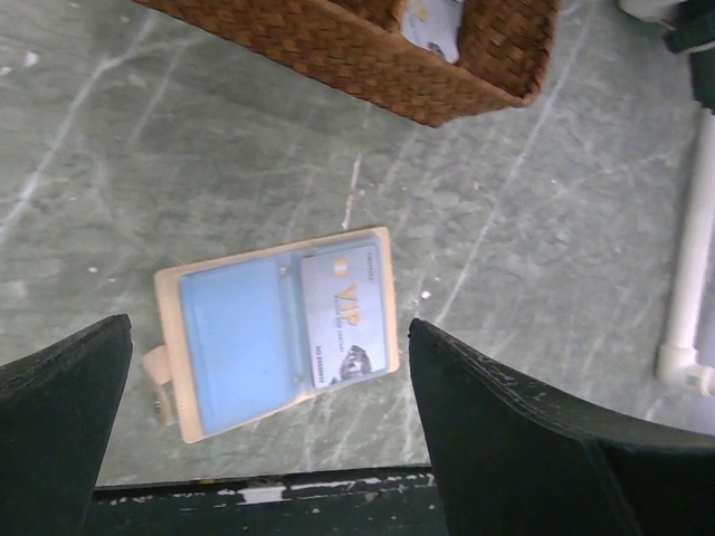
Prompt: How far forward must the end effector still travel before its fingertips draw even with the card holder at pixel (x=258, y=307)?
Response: 0.080 meters

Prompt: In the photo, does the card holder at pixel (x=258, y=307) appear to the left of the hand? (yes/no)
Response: Yes

